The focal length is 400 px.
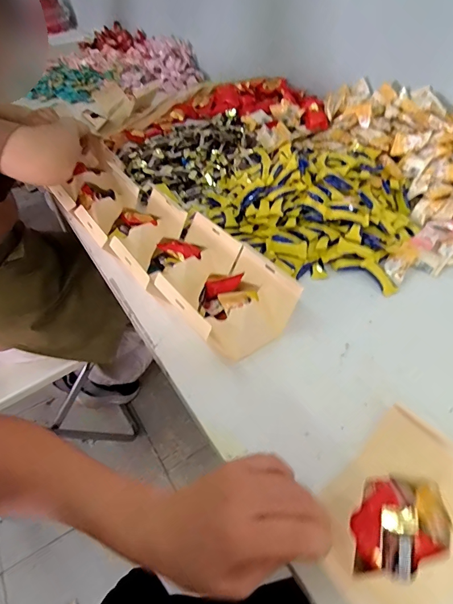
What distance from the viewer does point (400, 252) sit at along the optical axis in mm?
618

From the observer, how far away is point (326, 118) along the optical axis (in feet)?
2.921

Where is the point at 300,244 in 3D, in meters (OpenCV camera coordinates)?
(0.116, -0.090, 0.625)

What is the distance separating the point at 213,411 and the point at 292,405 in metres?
0.090

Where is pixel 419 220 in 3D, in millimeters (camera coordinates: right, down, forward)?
(327, -138, 677)

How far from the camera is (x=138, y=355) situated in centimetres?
112.9

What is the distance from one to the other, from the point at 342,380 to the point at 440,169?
0.470 m

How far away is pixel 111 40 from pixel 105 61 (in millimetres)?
171

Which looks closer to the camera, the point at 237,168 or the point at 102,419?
the point at 237,168

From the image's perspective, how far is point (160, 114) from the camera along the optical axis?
1.178 metres

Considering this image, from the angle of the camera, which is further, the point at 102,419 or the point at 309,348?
the point at 102,419

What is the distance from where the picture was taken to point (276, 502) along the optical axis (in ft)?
0.973

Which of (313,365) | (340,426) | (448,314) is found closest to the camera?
(340,426)

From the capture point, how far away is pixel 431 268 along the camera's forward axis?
0.590 metres

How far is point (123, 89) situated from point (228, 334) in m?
1.216

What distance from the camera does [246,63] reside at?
5.155 feet

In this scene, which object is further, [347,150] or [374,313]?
[347,150]

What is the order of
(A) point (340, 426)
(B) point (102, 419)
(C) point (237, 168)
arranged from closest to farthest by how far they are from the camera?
(A) point (340, 426) → (C) point (237, 168) → (B) point (102, 419)

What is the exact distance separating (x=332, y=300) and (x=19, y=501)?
44.2cm

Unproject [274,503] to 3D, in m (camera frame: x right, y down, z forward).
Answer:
(0.036, 0.150, 0.295)

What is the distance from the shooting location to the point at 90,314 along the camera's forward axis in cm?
90.4

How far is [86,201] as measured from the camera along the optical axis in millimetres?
722

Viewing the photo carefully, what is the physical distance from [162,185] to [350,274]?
430 millimetres
